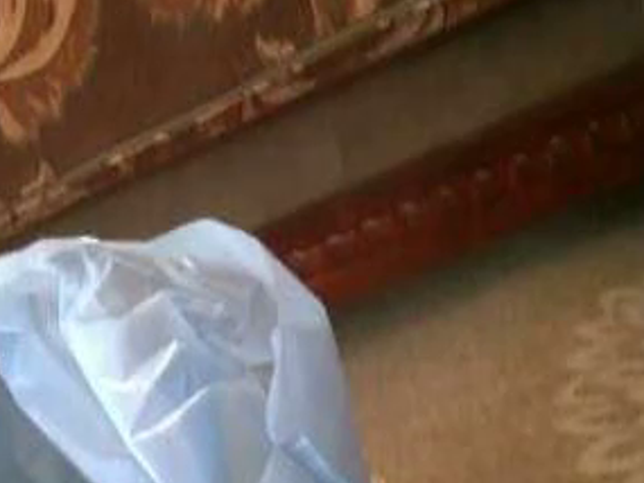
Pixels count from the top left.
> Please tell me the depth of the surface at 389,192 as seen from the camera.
Around 79.3cm
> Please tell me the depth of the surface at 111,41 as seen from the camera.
Around 63.8cm
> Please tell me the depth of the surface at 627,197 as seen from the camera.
Around 98.3cm
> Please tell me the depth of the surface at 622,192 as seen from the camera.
Around 99.4cm
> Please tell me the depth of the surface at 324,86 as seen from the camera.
Around 70.1cm
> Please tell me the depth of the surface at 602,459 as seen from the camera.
Around 61.8cm
